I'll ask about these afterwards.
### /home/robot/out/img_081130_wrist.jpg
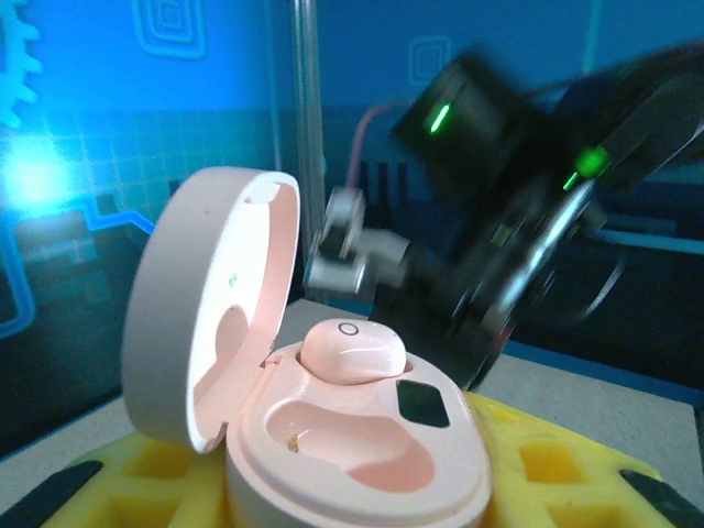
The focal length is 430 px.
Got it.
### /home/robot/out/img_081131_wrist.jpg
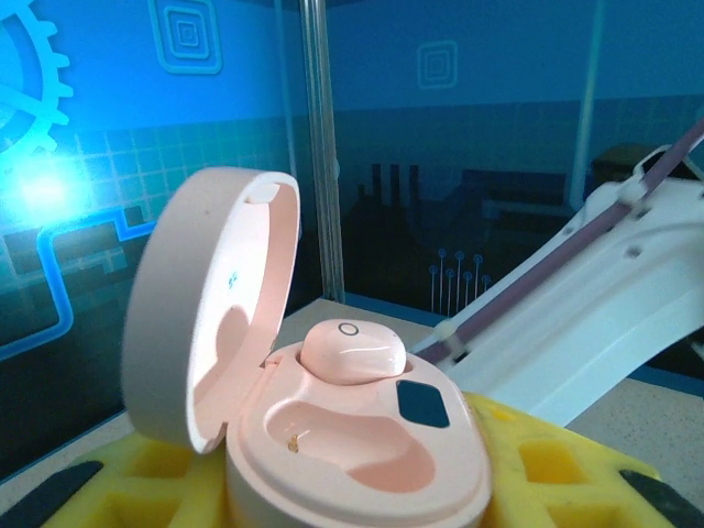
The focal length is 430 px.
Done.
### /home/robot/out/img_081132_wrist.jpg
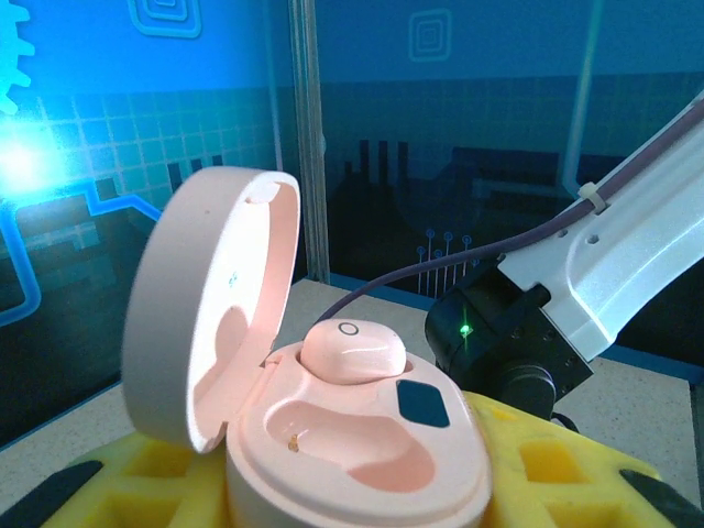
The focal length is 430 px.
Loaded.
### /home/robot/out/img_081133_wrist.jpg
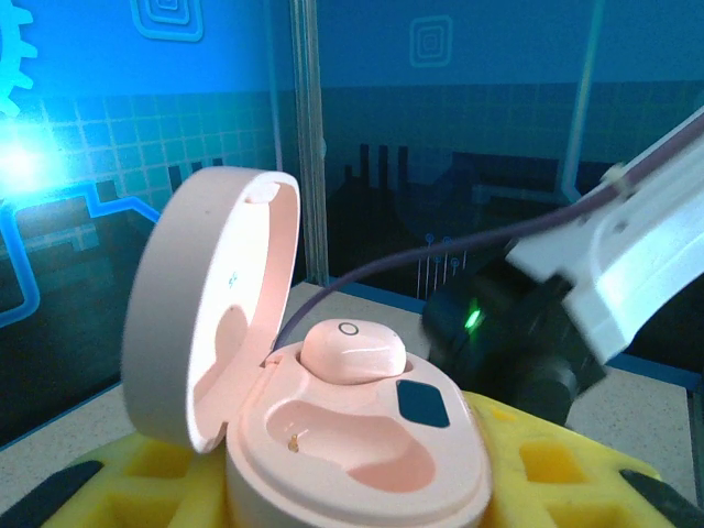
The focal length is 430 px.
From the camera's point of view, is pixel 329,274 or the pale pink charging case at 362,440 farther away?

pixel 329,274

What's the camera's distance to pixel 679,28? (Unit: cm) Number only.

53.8

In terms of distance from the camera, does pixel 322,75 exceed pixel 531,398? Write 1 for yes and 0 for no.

1

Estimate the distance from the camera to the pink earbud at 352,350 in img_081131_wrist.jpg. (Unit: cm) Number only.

8.0

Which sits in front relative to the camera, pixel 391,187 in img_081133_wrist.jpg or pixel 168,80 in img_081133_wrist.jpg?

pixel 168,80 in img_081133_wrist.jpg

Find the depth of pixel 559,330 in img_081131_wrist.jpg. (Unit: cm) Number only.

15.8

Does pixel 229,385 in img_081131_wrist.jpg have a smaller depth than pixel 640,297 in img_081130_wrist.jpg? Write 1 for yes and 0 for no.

1

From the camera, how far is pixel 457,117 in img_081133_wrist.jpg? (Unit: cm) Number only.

72.7

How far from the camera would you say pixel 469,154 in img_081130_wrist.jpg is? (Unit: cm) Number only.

23.7

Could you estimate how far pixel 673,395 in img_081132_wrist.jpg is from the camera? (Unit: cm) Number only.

56.9

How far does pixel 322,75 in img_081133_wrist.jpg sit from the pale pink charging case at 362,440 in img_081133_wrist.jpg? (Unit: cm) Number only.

87.7

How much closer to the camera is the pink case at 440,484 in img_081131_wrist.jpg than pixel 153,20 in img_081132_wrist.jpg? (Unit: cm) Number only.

55.1

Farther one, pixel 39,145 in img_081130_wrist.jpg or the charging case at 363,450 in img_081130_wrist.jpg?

pixel 39,145 in img_081130_wrist.jpg

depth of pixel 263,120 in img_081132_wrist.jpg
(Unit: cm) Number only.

80.8

